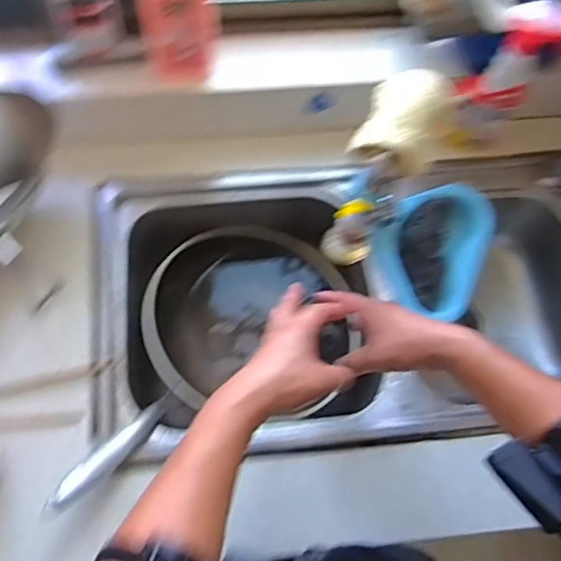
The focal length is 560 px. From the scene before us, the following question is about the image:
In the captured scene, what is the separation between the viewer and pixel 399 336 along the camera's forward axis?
1.907ft

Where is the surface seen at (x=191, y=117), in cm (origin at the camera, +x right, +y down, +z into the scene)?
(-13.9, -25.4, 85.8)

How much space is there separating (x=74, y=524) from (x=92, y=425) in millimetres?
115

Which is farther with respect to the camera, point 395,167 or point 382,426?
point 382,426

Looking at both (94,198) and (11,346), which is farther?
(94,198)

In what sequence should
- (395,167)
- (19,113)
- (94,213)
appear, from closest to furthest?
(395,167), (19,113), (94,213)

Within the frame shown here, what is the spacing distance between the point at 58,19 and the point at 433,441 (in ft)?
2.46

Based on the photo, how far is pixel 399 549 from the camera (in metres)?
0.72

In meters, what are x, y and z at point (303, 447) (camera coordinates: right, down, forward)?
(0.029, 0.217, 0.754)

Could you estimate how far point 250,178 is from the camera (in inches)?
35.02

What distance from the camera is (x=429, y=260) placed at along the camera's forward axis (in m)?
0.87

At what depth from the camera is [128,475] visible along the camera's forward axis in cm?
72.2

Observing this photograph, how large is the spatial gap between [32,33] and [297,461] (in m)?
0.67

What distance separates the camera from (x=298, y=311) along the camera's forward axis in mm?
595

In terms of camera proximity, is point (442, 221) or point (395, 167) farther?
point (442, 221)

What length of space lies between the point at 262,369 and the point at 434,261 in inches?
18.43

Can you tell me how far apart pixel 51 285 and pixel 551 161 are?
0.78 m

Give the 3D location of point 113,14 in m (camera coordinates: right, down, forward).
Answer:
(-0.231, -0.367, 0.750)

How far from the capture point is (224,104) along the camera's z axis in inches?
33.61

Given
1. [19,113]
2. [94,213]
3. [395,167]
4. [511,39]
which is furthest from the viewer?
[94,213]

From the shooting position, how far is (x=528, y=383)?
51.4 centimetres

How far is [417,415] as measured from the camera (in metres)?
0.77

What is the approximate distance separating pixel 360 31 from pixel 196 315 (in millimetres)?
496
